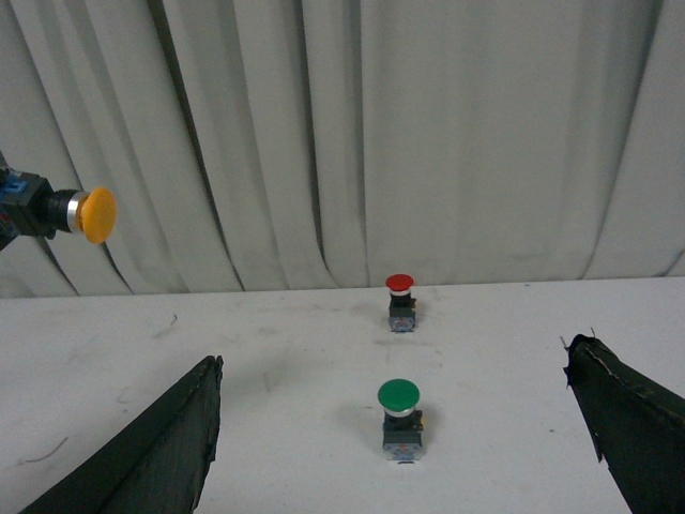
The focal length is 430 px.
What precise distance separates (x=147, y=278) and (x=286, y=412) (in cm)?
44.1

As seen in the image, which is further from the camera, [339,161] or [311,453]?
[339,161]

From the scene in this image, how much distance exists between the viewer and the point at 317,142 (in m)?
0.584

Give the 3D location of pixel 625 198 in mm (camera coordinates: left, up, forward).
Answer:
(-378, 85, 565)

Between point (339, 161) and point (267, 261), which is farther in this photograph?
point (267, 261)

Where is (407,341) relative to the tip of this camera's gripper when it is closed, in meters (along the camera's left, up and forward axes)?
(-0.079, -0.085, 0.481)

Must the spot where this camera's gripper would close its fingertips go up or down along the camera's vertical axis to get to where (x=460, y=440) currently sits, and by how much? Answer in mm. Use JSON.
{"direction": "down", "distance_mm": 156}

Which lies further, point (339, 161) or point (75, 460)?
point (339, 161)

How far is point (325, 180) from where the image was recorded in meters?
0.612

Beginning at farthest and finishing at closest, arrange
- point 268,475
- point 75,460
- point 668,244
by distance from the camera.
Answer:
1. point 668,244
2. point 75,460
3. point 268,475

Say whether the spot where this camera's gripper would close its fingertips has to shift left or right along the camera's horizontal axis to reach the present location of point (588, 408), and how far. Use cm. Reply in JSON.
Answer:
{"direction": "right", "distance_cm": 4.6}

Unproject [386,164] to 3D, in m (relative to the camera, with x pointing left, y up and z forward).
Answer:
(-0.060, 0.135, 0.587)

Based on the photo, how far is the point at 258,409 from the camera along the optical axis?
50.2cm

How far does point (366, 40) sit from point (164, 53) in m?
0.283

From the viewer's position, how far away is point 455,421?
1.466ft

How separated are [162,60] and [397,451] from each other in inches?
22.51

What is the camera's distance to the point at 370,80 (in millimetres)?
529

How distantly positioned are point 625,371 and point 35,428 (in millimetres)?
646

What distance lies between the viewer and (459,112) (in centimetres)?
54.7

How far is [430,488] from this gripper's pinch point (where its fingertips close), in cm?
34.3

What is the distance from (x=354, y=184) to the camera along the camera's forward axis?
0.615 meters

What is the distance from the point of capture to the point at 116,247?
752 millimetres

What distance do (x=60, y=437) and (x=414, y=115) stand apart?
590 mm

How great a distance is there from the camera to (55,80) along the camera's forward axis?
23.83 inches

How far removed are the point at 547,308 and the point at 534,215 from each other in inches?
5.30

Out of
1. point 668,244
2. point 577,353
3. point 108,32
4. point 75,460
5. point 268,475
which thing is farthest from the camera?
point 668,244

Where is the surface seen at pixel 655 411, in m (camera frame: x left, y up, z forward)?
(-0.055, -0.026, 0.074)
